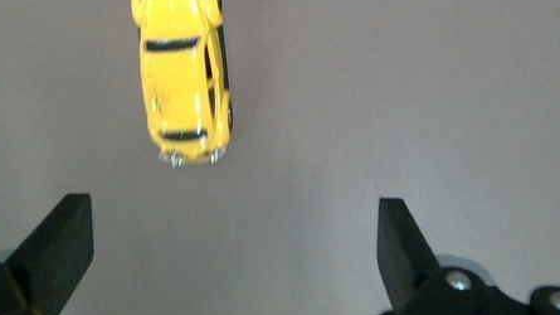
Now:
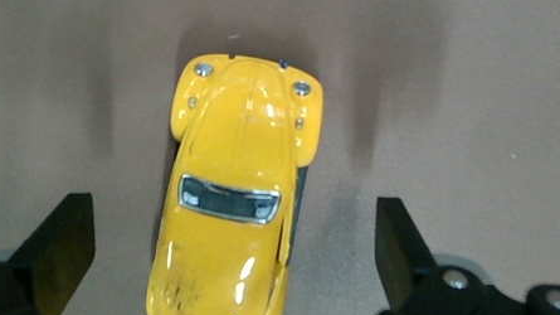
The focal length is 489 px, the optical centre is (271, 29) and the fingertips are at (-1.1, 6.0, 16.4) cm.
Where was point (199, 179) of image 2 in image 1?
[154, 39]
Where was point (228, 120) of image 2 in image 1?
[162, 4]
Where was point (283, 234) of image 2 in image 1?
[211, 59]
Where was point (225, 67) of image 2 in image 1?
out of view
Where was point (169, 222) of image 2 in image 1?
[143, 67]
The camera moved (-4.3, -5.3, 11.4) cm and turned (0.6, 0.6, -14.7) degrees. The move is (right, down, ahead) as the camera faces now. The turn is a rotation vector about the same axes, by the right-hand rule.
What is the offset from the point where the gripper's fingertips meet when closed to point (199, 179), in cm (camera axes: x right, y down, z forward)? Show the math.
Same point in image 1: (154, 39)
Lens distortion: small
Without the rotation = (154, 39) rotated by (-0.6, -0.6, 14.7) degrees = (149, 13)
Disparity in y = 13 - 179 = -166 px
Pixels from centre = 13 - 29 = -16 px
Depth = (focal length · move down - pixels from centre · move ahead) / disparity = (489 · (-5.3) - (-16) · 11.4) / (-166) = (-2591.7 - (-182.4)) / (-166) = -2409.3 / (-166) = 14.5 cm
Right of the camera = (x - centre x) · depth / focal length = (199 - 271) · 14.5 / 489 = -2.1 cm
Down from the camera = (y - centre y) · depth / focal length = (179 - 29) · 14.5 / 489 = 4.4 cm
Offset = (right, down, depth) - fingertips = (-2.1, 4.4, 14.5) - (-1.1, 6.0, 16.4) = (-1.0, -1.6, -1.9) cm
Between the fingers? maybe
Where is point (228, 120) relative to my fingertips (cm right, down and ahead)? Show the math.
Same point in image 1: (162, 4)
Lens distortion: small
Without the rotation = (162, 4) rotated by (-0.6, -0.6, 14.7) degrees = (166, -19)
Disparity in y = -19 - 120 = -139 px
Pixels from centre = -19 - 29 = -48 px
Depth = (focal length · move down - pixels from centre · move ahead) / disparity = (489 · (-5.3) - (-48) · 11.4) / (-139) = (-2591.7 - (-547.2)) / (-139) = -2044.5 / (-139) = 14.7 cm
Right of the camera = (x - centre x) · depth / focal length = (228 - 271) · 14.7 / 489 = -1.3 cm
Down from the camera = (y - centre y) · depth / focal length = (120 - 29) · 14.7 / 489 = 2.7 cm
Offset = (right, down, depth) - fingertips = (-1.3, 2.7, 14.7) - (-1.1, 6.0, 16.4) = (-0.2, -3.3, -1.7) cm
Between the fingers? no
